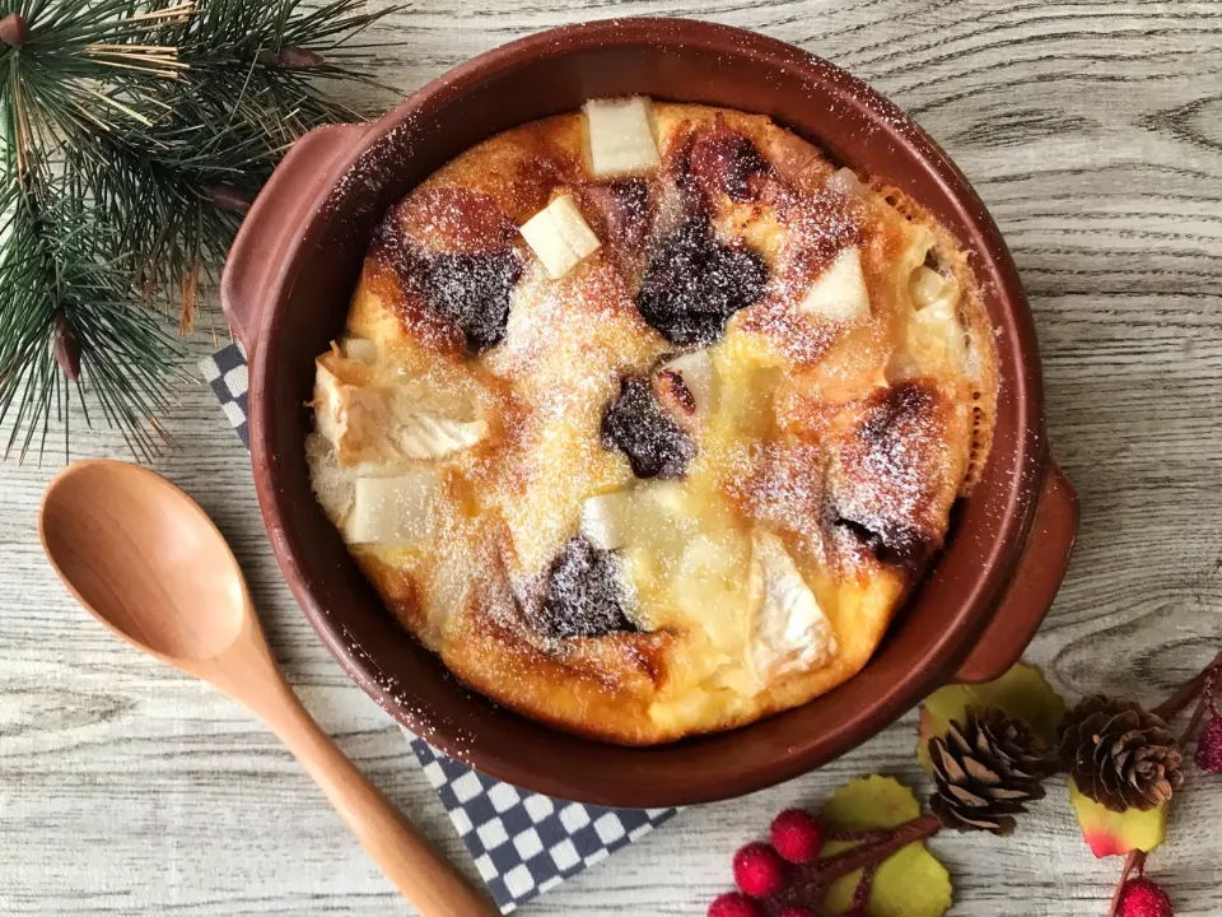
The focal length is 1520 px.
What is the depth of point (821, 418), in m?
0.344
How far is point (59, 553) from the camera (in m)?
0.395
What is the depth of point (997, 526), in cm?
33.7
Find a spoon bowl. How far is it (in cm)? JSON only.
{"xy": [144, 561], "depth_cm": 39.8}
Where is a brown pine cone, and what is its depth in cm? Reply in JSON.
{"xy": [1119, 753], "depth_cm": 38.0}
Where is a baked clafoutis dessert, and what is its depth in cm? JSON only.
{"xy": [652, 414], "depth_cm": 34.1}
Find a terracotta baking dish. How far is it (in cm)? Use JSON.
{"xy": [521, 89], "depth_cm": 34.6}
